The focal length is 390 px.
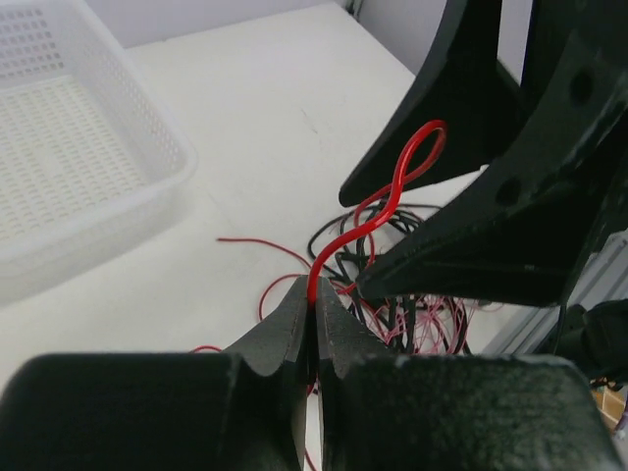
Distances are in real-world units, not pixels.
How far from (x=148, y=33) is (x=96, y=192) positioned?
318 mm

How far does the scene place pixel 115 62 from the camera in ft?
1.565

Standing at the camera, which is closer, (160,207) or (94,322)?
(94,322)

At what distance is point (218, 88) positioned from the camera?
2.068 ft

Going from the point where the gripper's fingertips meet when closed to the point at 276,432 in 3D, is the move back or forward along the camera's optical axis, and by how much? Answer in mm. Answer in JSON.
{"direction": "back", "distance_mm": 91}

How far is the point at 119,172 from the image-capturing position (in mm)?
506

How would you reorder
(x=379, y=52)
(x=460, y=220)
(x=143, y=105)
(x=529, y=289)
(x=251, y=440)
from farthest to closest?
(x=379, y=52)
(x=143, y=105)
(x=529, y=289)
(x=460, y=220)
(x=251, y=440)

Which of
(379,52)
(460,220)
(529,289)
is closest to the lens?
(460,220)

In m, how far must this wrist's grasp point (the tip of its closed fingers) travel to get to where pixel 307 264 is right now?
0.357

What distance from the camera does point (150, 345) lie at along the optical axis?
417 mm

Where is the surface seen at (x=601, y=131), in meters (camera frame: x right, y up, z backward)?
(0.069, 0.027, -0.092)

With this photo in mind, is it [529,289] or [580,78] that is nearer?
[580,78]

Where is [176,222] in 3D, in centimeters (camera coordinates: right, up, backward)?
(-18.1, 2.5, -49.6)

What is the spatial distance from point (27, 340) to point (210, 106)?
0.404 metres

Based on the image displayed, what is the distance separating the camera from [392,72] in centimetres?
77.0

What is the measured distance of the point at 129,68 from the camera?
466mm

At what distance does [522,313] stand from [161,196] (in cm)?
51.3

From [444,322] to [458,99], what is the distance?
40.8cm

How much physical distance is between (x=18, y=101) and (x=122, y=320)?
13.81 inches

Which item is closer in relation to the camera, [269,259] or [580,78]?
[580,78]

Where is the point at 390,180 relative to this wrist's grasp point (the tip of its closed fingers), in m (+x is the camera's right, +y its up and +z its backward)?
(0.038, 0.047, -0.040)

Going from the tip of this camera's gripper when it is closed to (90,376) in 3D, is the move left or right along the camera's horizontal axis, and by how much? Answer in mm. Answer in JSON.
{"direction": "left", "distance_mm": 18}

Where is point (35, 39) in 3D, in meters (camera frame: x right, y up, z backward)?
(-0.375, 0.270, -0.510)

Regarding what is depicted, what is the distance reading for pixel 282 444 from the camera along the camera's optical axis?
2.55 inches

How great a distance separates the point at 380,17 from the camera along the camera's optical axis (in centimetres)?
85.4

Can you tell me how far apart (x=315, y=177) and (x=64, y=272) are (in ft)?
1.148

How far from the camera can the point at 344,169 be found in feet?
2.003
